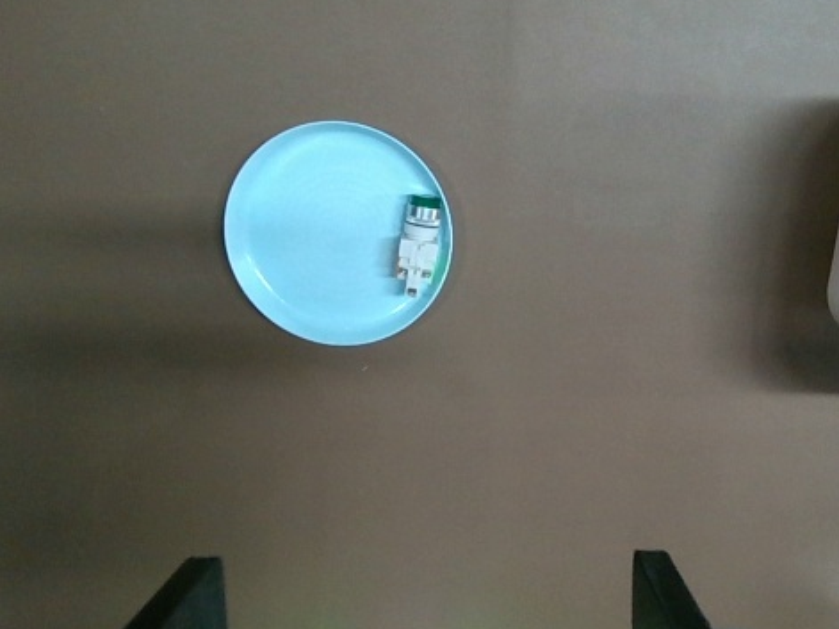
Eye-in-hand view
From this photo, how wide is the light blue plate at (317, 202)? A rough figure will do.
18cm
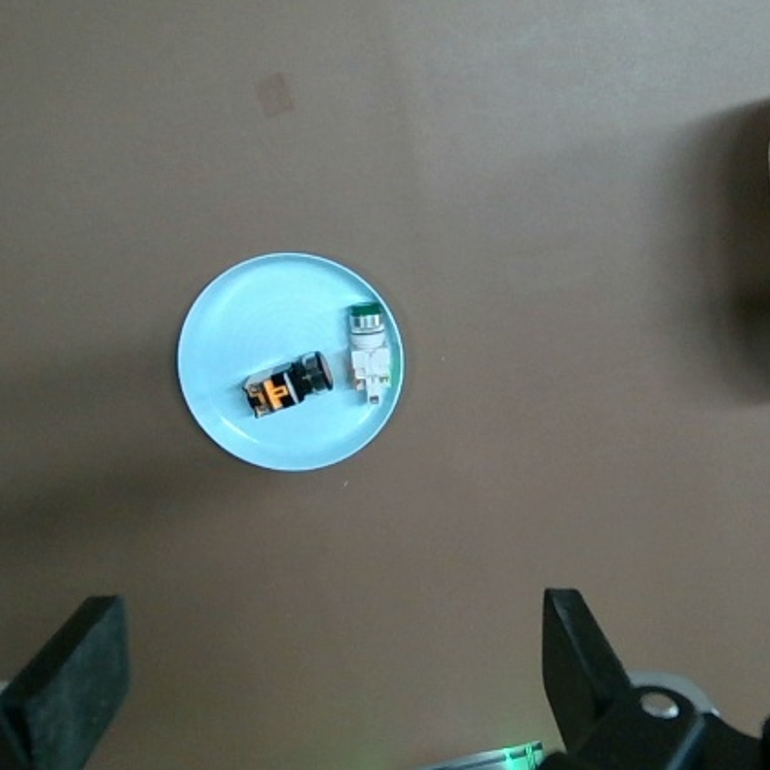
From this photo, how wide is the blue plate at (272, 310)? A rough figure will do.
19cm
